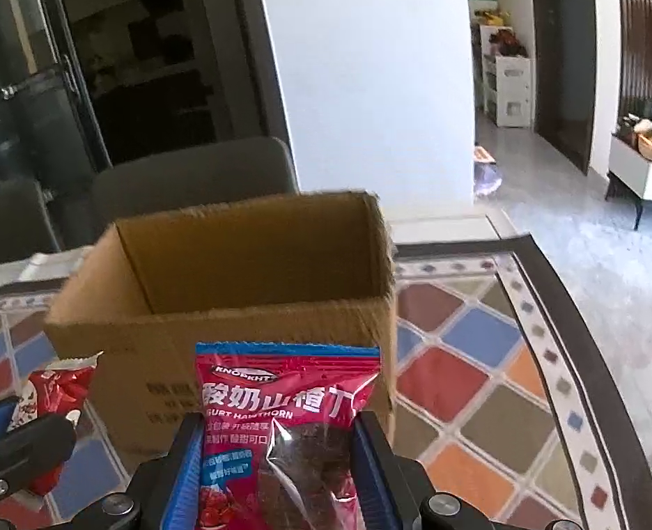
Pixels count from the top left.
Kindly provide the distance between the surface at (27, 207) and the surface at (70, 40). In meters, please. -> 0.861 m.
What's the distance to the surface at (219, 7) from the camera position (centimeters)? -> 122.9 cm.
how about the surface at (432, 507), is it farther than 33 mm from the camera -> Yes.
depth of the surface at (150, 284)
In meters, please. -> 0.390 m.
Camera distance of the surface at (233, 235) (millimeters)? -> 361 mm.
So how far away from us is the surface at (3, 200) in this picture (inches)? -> 29.6 in.
